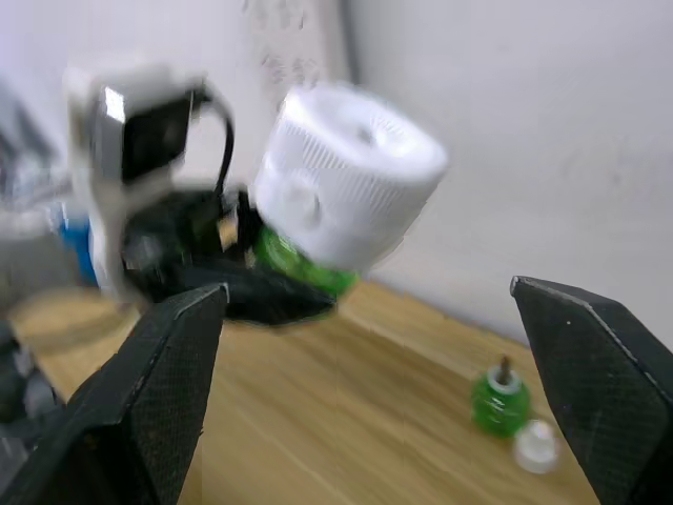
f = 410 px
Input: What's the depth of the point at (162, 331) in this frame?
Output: I'd estimate 74 mm.
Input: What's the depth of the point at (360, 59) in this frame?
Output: I'd estimate 308 mm.
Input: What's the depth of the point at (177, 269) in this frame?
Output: I'd estimate 169 mm.
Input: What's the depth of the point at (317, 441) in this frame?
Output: I'd estimate 323 mm.
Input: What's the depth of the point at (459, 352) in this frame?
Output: I'd estimate 368 mm.
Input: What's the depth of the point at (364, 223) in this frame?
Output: I'd estimate 125 mm.
